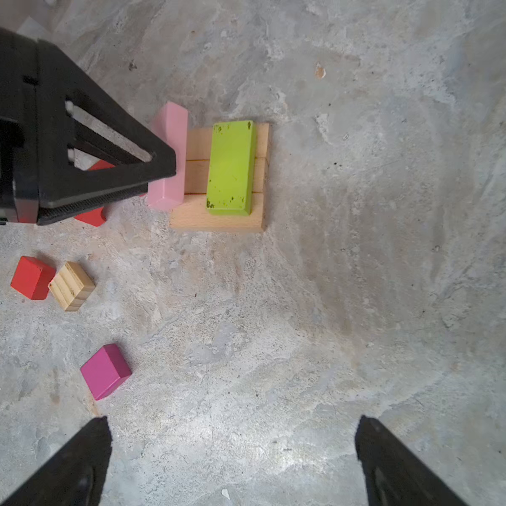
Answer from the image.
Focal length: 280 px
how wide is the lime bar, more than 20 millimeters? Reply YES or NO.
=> YES
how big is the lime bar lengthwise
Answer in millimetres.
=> 63 millimeters
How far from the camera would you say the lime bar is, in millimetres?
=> 200 millimeters
